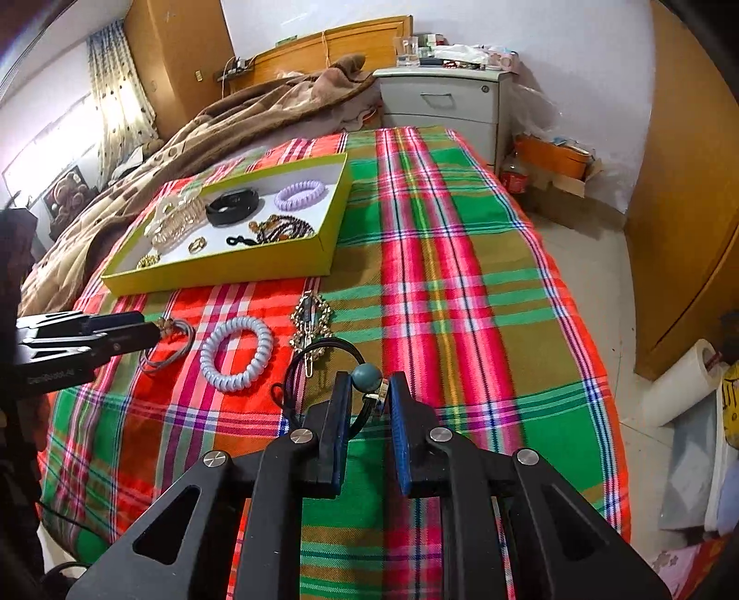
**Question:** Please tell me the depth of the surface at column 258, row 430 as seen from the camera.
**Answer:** About 13.2 centimetres.

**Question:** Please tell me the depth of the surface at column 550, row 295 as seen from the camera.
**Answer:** About 15.7 centimetres.

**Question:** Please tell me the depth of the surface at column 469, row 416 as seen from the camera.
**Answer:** About 12.2 centimetres.

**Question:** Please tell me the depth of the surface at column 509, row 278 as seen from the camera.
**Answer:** About 16.9 centimetres.

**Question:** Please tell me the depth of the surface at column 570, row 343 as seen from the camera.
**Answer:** About 13.5 centimetres.

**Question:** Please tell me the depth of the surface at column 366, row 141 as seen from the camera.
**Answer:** About 35.5 centimetres.

